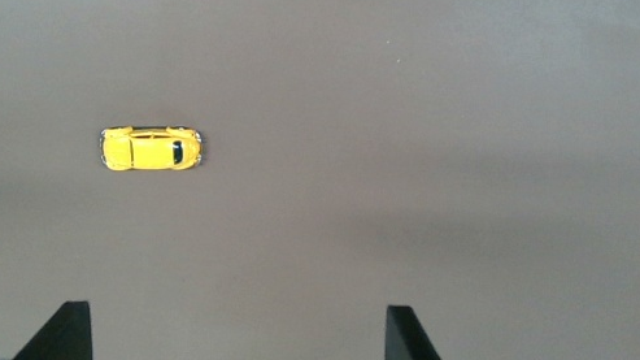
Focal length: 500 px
(1) In the wrist camera image, what side-to-side and up-down translation aligns the tool tip with the yellow beetle car near <152, 148>? Reply in plain English.
Solution: Needs 4.6 inches to the left and 0.0 inches up to point at the yellow beetle car near <152, 148>.
(2) find the forward offset of the yellow beetle car near <152, 148> from the fingertips along the approach axis
Tell me briefly.
Solution: 14.6 inches ahead.
